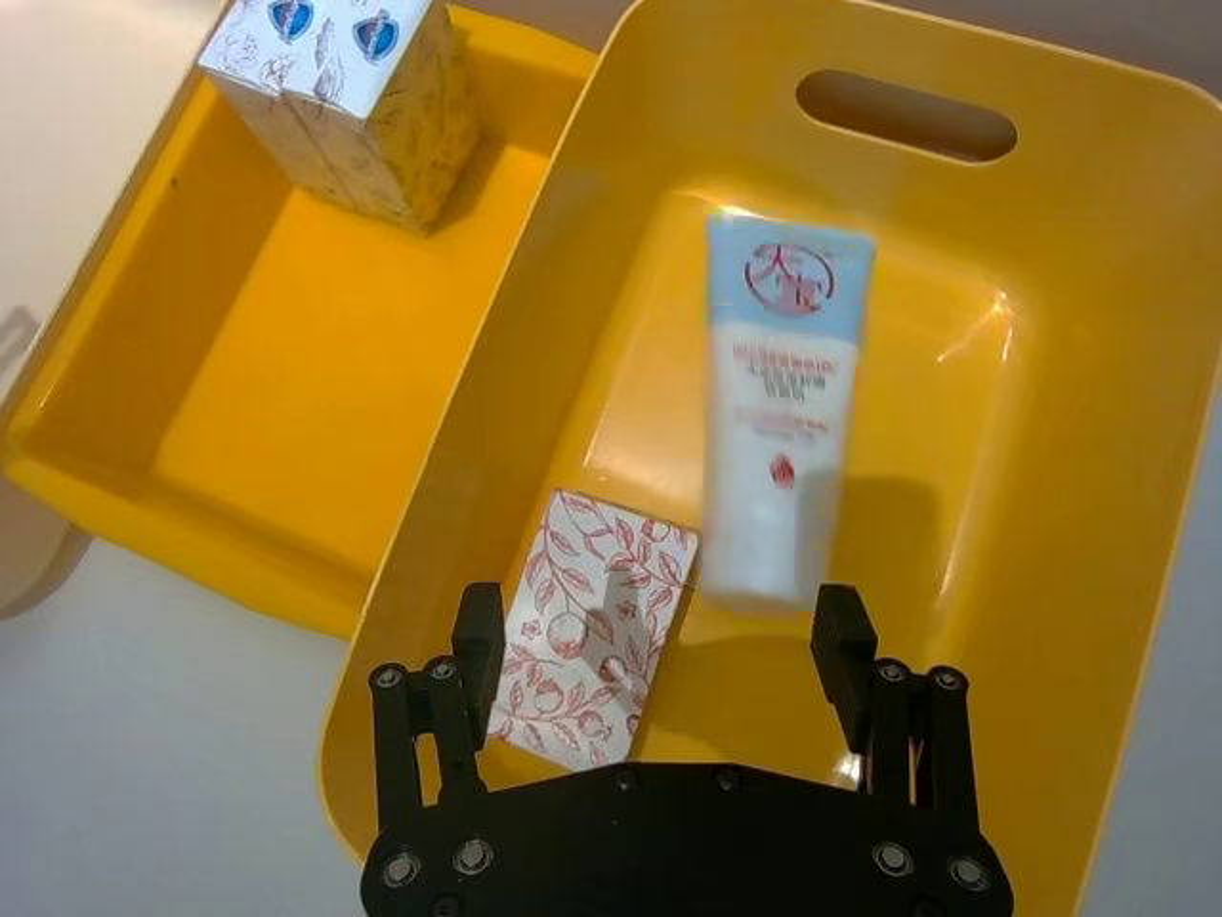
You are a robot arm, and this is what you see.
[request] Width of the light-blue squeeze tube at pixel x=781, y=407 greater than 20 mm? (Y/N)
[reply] Y
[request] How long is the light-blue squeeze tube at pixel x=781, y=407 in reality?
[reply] ~140 mm
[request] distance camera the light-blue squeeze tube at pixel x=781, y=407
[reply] ~270 mm
